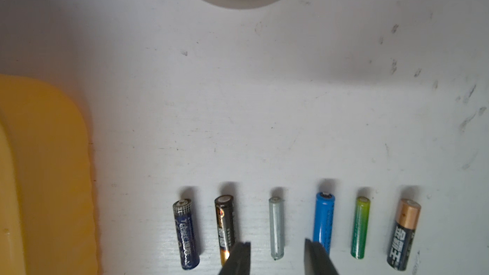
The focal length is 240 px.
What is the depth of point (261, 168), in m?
0.18
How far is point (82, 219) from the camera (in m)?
0.17
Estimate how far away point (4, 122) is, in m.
0.11
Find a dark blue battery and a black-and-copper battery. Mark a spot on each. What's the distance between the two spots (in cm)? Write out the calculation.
Dark blue battery: at (189, 255), depth ≈ 17.6 cm
Black-and-copper battery: at (409, 206), depth ≈ 17.3 cm
Difference in the image plane ≈ 16.6 cm
Depth difference = 17.6 - 17.3 = 0.3 cm
Total distance = √(difference in the image plane² + depth difference²) = √(16.6² + 0.3²) = 16.6 cm
